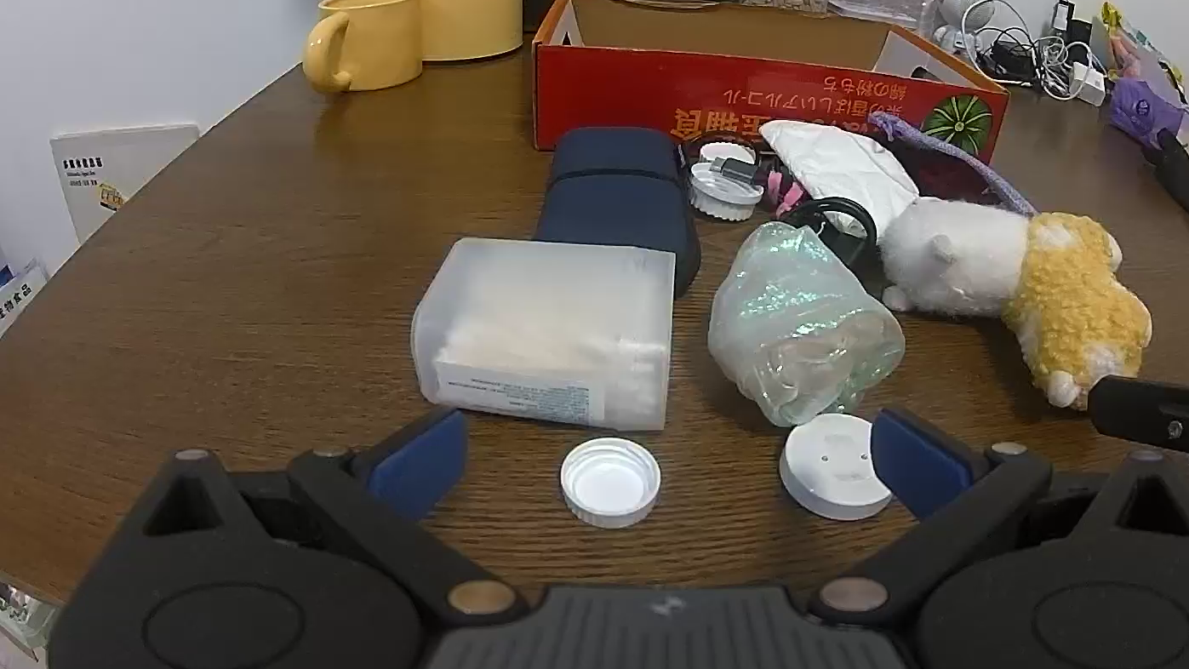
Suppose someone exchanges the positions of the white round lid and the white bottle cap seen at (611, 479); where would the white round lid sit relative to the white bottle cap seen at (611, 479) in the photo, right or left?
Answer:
Left.
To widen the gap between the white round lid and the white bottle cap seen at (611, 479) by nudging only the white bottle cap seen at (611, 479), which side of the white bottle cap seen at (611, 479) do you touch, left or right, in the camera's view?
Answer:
Right.
